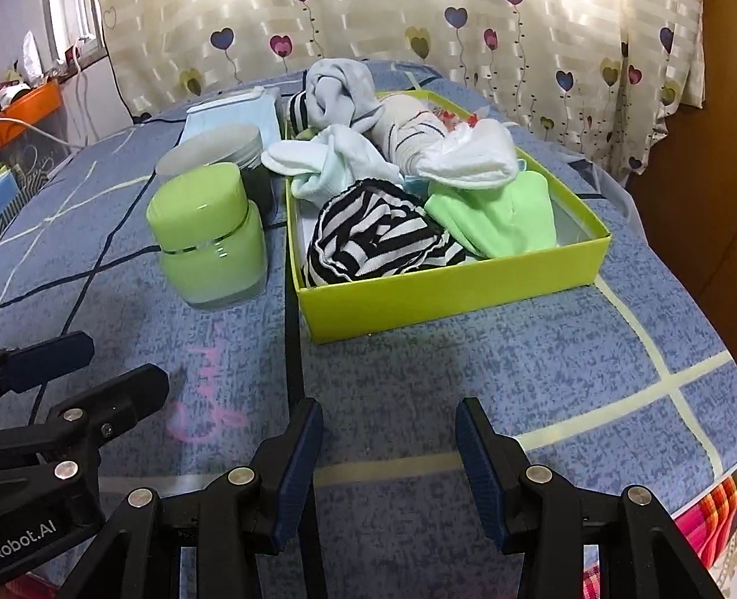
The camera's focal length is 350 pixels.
**Question:** How far does the spot at pixel x=589, y=581 lie from the point of view of this shot?
**Answer:** 7.2 cm.

**Question:** Estimate the depth separation of the spot at pixel x=543, y=343 relative to the spot at pixel x=497, y=567.
**Answer:** 5.9 cm.

**Question:** The spot at pixel x=506, y=430 — depth?
**Answer:** 11.7 cm.

**Question:** Can you tell how far the spot at pixel x=411, y=507 is from the camera?
**Answer:** 10.0 cm.

**Question:** For this image, determine the depth of the spot at pixel x=197, y=432.
**Answer:** 12.3 cm.

**Question:** i need the depth for the spot at pixel x=108, y=377
**Answer:** 14.3 cm.

